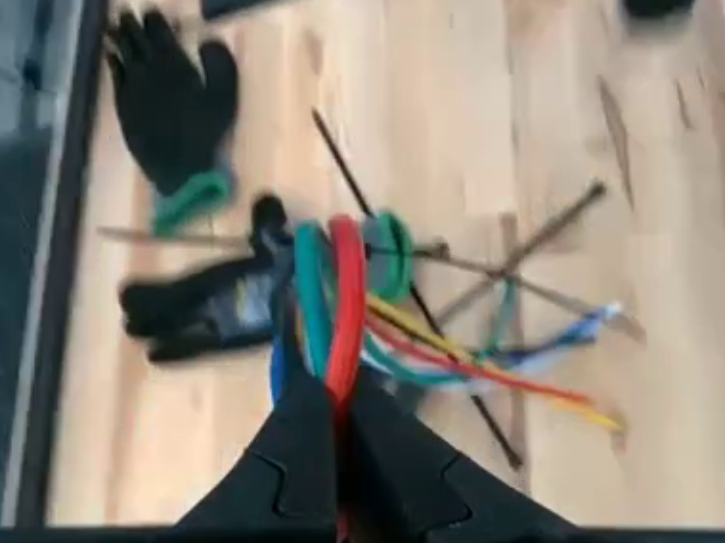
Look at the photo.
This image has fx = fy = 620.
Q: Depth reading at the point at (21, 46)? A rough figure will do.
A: The point at (21, 46) sits 180 centimetres from the camera.
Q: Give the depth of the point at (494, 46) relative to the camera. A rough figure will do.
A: From the look of it, the point at (494, 46) is 47 centimetres from the camera.
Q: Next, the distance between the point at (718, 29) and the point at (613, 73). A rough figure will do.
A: The distance of the point at (718, 29) from the point at (613, 73) is about 7 centimetres.
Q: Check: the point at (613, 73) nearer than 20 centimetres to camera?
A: no
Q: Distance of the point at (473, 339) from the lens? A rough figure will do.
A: The point at (473, 339) sits 42 centimetres from the camera.
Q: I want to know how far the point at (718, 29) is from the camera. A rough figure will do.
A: Relative to the camera, the point at (718, 29) sits at a depth of 44 centimetres.
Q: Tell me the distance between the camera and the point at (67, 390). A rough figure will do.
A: The point at (67, 390) is at a depth of 48 centimetres.
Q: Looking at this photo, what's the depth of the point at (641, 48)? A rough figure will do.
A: The estimated depth of the point at (641, 48) from the camera is 45 centimetres.
